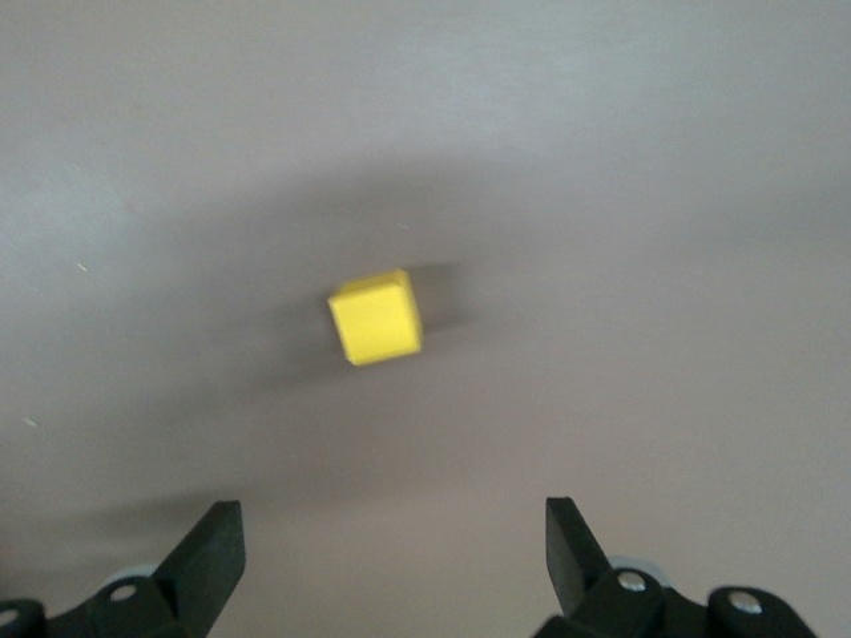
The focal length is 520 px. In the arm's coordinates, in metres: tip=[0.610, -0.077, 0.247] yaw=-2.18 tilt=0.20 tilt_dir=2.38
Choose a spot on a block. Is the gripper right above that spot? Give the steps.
Block: at (374, 309)
Spot straight below the gripper: (420, 300)
Offset right in the picture ≈ -0.030 m
Offset up in the picture ≈ 0.006 m
Picture right, in the arm's axes = (cos(yaw), sin(yaw)) = (cos(-2.18), sin(-2.18)) = (-0.572, -0.820)
Picture up, in the arm's axes = (-sin(yaw), cos(yaw)) = (0.820, -0.572)
Move = offset right * picture right + offset up * picture up = -0.030 * (-0.572, -0.820) + 0.006 * (0.820, -0.572) = (0.022, 0.021) m
Target = tip + move = (0.610, -0.077) + (0.022, 0.021) = (0.632, -0.056) m
Distance to move = sqrt(0.022^2 + 0.021^2) = 0.030 m
Lined up (within 0.02 m)? 0.030 >= 0.02, so no
